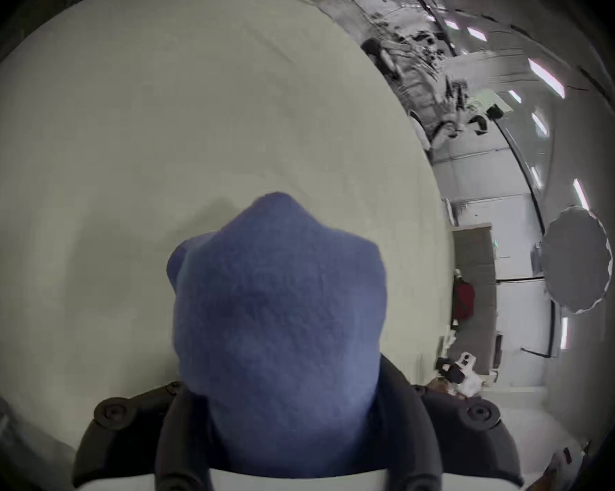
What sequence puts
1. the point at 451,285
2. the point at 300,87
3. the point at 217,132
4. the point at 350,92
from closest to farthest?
the point at 217,132, the point at 300,87, the point at 350,92, the point at 451,285

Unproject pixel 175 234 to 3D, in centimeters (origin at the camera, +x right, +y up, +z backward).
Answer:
(-8.3, 0.8, -10.7)

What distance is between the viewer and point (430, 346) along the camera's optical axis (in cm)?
60.3

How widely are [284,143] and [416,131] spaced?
8.859 ft

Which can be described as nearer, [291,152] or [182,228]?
[182,228]

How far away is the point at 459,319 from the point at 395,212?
1222 millimetres

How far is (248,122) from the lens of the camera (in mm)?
157

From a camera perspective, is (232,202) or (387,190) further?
(387,190)

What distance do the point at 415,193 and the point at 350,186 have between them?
377 mm

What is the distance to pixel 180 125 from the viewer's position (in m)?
0.114

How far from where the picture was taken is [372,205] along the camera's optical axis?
0.985 feet

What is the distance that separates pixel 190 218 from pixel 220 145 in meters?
0.066

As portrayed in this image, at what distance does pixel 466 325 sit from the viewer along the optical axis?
1.025m

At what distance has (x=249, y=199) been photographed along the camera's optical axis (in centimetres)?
15.0

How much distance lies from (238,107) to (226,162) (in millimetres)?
66

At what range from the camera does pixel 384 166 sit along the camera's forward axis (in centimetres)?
36.9

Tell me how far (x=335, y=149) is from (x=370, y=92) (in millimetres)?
367

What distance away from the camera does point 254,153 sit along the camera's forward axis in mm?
159

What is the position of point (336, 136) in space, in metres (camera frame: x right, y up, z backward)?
(0.043, 0.158, -0.257)

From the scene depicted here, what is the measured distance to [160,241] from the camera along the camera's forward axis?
0.099 metres

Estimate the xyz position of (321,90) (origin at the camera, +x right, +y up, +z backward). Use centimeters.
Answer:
(2.5, 24.7, -25.3)

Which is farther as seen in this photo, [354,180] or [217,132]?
[354,180]

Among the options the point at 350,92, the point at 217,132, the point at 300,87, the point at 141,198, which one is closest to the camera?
the point at 141,198
